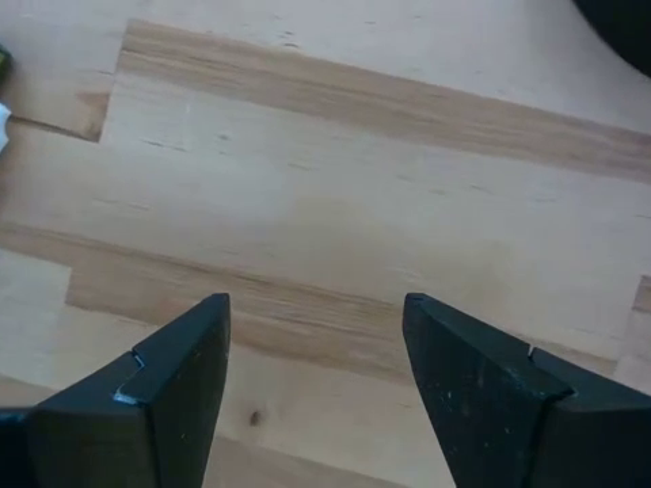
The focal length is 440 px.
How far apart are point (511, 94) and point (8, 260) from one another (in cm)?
17.9

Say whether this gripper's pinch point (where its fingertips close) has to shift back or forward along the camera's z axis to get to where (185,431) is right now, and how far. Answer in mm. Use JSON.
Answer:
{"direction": "back", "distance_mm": 38}

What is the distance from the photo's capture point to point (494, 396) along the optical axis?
7.2 cm

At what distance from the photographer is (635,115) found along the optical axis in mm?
149

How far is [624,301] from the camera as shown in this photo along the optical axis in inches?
5.94

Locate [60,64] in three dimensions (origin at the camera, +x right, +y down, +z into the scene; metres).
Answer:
(-0.091, -0.061, 0.143)

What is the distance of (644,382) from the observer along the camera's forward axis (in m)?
0.152

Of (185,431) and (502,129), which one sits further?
(502,129)

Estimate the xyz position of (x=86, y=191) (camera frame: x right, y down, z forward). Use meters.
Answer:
(-0.082, -0.018, 0.144)

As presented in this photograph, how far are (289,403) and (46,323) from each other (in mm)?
88

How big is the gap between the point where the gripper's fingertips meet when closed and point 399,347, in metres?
0.049

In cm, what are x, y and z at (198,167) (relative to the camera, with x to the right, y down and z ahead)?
(-4.3, -2.6, 14.5)

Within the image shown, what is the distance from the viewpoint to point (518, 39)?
0.148m

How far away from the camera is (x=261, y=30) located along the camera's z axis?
0.475 feet

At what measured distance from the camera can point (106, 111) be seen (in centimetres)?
14.4

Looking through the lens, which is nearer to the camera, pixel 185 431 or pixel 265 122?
pixel 185 431

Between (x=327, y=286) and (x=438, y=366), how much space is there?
0.063 metres

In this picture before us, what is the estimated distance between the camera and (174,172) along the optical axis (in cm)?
14.5

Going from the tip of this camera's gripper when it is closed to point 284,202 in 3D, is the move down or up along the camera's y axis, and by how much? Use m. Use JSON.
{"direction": "up", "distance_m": 0.032}

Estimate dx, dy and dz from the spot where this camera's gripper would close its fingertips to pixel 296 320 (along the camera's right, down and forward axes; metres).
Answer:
(-0.011, 0.007, 0.038)

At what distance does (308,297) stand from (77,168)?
9.0cm

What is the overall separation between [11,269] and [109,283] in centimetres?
3.6

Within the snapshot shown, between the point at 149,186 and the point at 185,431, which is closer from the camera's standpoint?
the point at 185,431

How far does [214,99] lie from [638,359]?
0.162m

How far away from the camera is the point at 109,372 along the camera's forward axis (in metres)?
0.066
